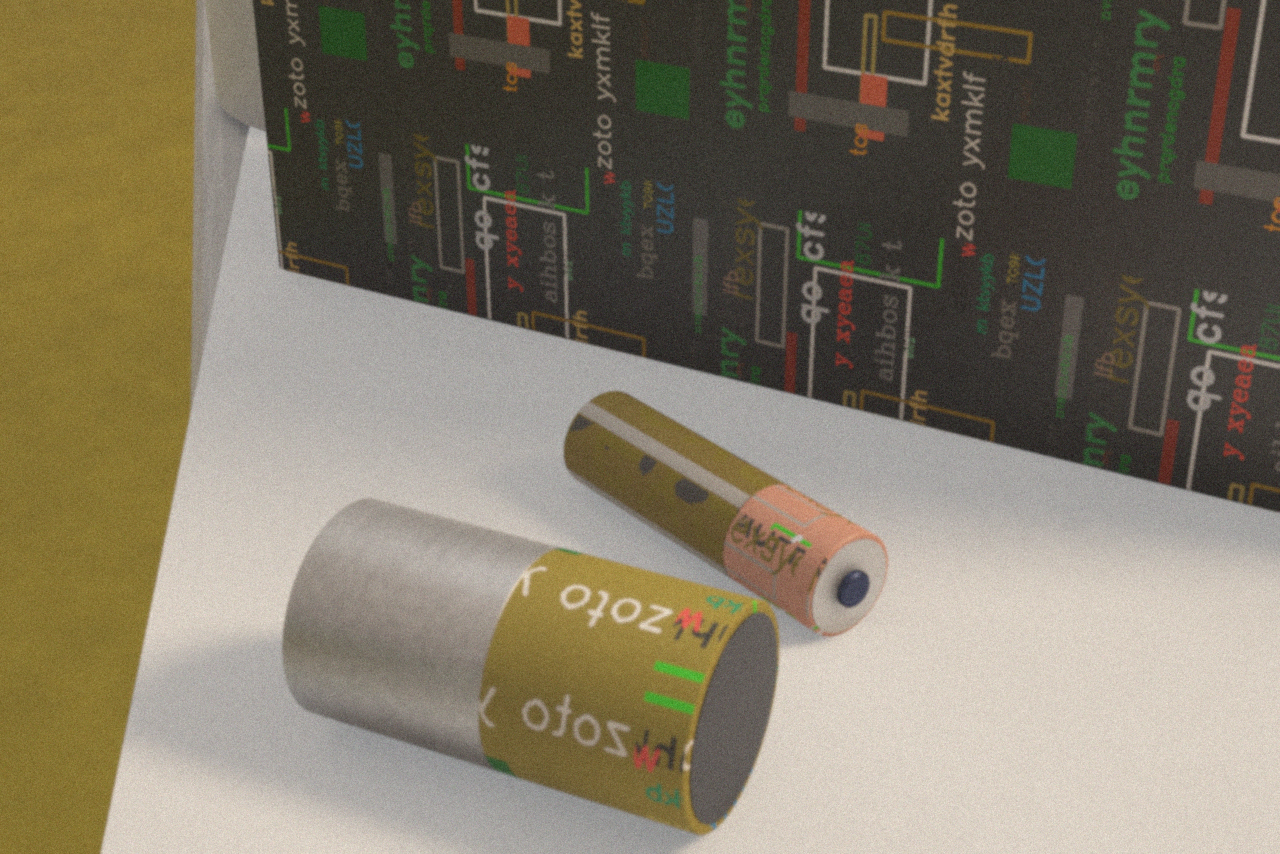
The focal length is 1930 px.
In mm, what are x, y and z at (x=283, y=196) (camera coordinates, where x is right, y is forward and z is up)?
(-62, 335, 40)

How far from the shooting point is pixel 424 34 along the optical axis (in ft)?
1.001

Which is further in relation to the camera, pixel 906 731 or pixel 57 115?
pixel 57 115

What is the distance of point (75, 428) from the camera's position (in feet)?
5.666

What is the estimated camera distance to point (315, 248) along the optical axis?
33.6 cm

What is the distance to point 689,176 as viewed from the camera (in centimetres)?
29.2

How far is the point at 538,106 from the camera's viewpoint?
300 mm

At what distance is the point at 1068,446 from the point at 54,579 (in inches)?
52.79

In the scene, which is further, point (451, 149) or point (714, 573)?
point (451, 149)

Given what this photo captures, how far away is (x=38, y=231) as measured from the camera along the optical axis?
212.4cm

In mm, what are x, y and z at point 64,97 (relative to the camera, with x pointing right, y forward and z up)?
(-750, 2517, 430)

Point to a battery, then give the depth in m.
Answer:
[534, 661], 0.203 m

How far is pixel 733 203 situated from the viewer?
0.291 metres

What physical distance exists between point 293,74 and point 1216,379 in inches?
6.19

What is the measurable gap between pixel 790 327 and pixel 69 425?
1533 mm

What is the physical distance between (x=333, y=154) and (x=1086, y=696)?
0.161m

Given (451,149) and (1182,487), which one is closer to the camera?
(1182,487)

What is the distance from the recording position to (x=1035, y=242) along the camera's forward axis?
26.9cm
